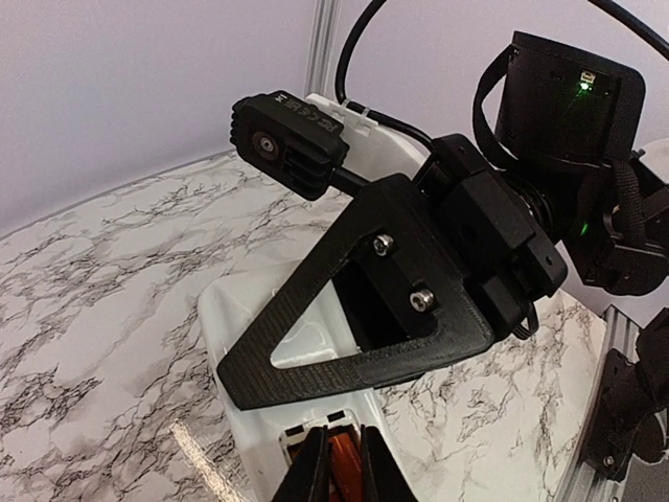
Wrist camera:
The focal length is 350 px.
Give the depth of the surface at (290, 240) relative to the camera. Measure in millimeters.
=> 466 mm
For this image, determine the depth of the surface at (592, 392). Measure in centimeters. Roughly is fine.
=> 34 cm
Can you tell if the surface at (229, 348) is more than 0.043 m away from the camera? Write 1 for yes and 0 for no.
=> 1
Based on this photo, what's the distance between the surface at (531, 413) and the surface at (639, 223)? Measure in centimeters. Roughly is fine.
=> 26 cm
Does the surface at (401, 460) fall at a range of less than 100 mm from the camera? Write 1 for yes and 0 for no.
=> 0
